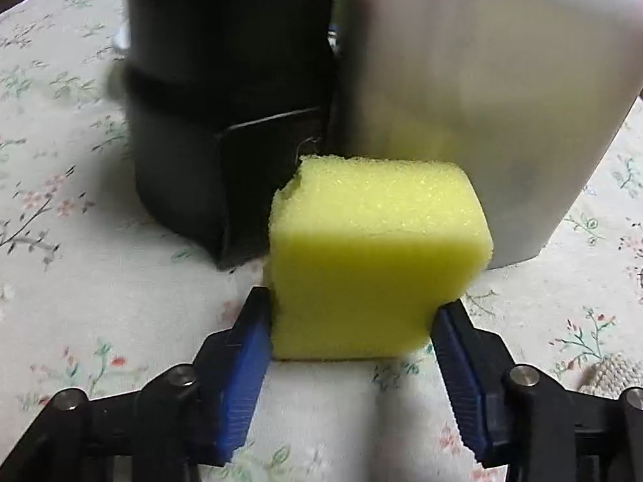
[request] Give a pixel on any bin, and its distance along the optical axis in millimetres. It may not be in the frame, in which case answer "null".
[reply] (492,72), 92 millimetres
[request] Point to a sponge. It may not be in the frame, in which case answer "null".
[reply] (378,259)
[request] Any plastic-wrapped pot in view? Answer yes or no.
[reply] no
